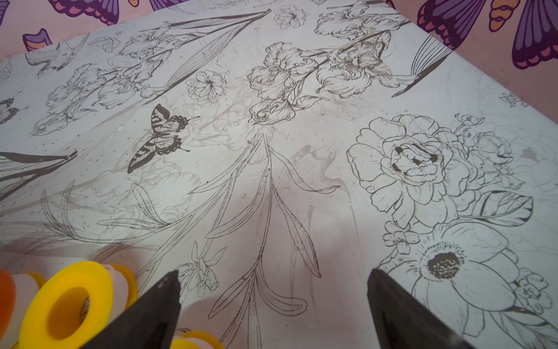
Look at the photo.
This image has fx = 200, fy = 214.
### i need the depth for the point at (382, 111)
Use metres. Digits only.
0.206

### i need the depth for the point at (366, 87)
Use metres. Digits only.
0.225

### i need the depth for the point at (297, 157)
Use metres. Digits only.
0.192

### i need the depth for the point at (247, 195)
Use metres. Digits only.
0.180

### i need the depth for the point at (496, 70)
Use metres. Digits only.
0.248

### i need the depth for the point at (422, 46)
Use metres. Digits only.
0.246

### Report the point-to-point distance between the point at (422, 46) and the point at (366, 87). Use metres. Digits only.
0.101

